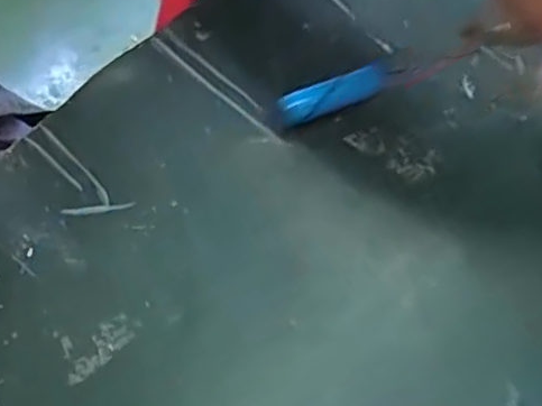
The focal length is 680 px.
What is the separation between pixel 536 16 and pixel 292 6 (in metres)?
0.12

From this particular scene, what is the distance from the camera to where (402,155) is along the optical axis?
0.33m

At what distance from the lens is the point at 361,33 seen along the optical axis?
1.174 ft

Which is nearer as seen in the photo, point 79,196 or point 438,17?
point 79,196

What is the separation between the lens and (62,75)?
4.185 feet

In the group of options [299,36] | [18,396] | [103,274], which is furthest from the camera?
[299,36]

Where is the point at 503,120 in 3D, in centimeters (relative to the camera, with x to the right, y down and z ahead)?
(10.5, -3.7, 34.9)

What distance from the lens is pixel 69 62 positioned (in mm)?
1273

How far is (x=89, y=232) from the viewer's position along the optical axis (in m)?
0.28

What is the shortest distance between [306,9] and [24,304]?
0.674 feet

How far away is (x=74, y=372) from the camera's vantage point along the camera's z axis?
25.1 centimetres

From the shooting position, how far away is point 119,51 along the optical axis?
1.29m

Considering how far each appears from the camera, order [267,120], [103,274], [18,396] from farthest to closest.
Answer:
[267,120]
[103,274]
[18,396]

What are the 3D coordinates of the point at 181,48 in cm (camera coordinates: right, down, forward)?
(-4.4, -7.3, 33.4)

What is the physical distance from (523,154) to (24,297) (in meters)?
0.24

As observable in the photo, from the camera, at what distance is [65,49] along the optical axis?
4.191 feet

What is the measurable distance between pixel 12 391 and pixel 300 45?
216mm

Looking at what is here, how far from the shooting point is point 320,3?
364mm

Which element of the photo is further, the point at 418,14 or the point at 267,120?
the point at 418,14

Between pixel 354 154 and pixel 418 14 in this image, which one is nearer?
pixel 354 154

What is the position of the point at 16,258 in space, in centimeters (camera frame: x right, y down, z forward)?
(-10.5, 2.2, 26.8)

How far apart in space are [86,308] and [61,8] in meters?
1.19

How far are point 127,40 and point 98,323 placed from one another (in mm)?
1108
